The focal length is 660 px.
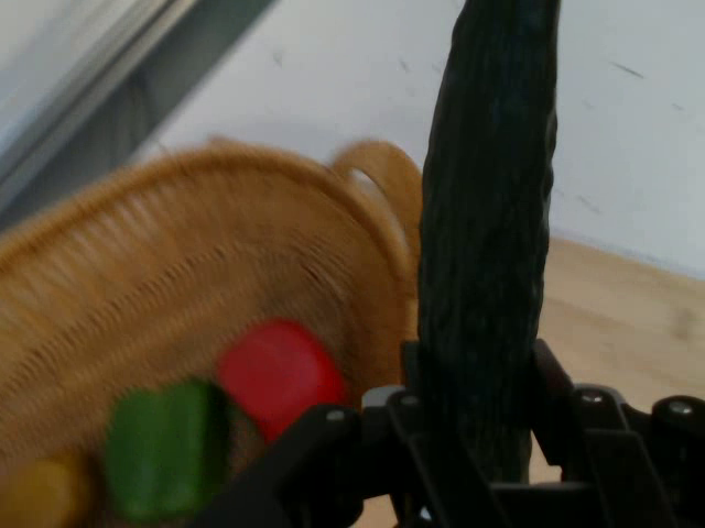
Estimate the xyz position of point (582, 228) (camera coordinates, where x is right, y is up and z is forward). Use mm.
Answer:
(163, 25, 476)

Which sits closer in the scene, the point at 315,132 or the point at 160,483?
the point at 160,483

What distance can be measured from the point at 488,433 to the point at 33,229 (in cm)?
38.8

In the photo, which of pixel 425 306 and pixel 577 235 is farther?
pixel 577 235

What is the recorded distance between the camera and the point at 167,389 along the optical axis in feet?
1.352

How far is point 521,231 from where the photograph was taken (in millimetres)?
151

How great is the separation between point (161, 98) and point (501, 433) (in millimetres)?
792

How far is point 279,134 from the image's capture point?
566 millimetres

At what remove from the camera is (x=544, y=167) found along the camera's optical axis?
15.0 centimetres

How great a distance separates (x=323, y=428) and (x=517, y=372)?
0.177ft

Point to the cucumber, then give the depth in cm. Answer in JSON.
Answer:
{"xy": [485, 219], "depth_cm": 15.0}

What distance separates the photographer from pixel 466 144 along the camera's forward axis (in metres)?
0.149

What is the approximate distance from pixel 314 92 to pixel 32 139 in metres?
0.276

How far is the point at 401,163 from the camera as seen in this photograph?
1.366ft

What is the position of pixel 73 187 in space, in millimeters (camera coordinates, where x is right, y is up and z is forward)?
(-341, 92, 818)

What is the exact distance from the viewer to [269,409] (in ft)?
1.302

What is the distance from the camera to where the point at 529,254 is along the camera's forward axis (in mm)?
154

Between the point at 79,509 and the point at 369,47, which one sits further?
the point at 369,47
